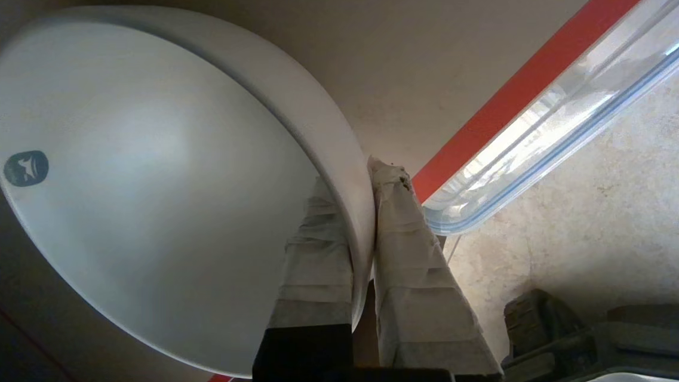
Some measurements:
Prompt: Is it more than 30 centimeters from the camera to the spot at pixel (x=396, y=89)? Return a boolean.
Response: False

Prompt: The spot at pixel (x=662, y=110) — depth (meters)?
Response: 0.520 meters

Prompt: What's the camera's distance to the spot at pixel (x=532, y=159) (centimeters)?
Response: 31.6 centimeters

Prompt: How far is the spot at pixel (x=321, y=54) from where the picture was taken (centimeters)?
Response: 14.5 centimeters

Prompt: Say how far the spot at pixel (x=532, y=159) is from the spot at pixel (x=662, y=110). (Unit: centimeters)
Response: 35.0 centimeters

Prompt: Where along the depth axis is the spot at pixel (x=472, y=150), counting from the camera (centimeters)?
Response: 13.5 centimeters

